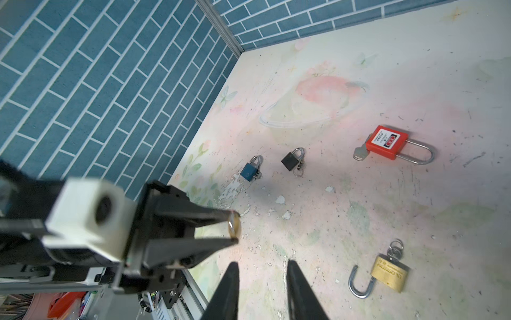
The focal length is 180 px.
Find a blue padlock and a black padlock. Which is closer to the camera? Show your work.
Blue padlock: at (251, 171), depth ~ 44.1 cm
Black padlock: at (290, 161), depth ~ 39.0 cm
Depths: 39.0 < 44.1
Closer to the camera: black padlock
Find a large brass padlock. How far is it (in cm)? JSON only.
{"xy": [389, 271], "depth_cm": 23.4}
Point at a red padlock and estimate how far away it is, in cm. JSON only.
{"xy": [387, 140], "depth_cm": 28.9}
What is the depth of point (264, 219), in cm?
38.3
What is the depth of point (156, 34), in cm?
60.4
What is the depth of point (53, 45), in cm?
46.2
